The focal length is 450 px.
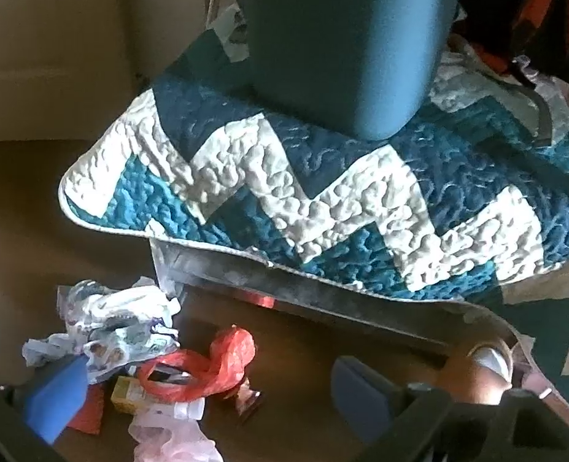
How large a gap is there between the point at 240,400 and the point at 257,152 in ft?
1.25

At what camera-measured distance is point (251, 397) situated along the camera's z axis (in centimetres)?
65.9

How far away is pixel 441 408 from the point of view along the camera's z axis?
3.30 inches

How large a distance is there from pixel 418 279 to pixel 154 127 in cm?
36.2

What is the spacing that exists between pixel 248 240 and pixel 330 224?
0.12 m

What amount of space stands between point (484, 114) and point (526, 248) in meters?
0.20

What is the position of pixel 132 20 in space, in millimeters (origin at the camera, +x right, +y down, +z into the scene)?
(-330, -491, 929)

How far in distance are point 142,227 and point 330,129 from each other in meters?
0.29

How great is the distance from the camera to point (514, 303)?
56.4 centimetres

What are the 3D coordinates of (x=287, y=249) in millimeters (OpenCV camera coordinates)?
(4, 23, 573)

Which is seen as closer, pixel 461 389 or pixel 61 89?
pixel 461 389

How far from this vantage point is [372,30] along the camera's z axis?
1.301 feet

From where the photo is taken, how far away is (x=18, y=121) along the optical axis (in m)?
1.05

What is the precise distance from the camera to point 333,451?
25.04 inches

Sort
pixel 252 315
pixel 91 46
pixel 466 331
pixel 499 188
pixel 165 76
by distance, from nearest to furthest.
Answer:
pixel 499 188 → pixel 165 76 → pixel 466 331 → pixel 252 315 → pixel 91 46

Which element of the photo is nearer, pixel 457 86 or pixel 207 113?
pixel 207 113

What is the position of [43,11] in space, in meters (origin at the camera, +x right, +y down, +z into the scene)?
(-0.516, -0.505, 0.834)

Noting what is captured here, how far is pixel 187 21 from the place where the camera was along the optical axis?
37.25 inches

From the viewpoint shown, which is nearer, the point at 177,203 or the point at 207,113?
the point at 207,113

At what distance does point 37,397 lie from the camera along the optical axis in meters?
0.09

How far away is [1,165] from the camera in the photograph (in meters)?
1.02

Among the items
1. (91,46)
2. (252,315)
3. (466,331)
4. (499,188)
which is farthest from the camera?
(91,46)

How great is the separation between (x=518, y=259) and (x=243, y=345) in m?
0.41
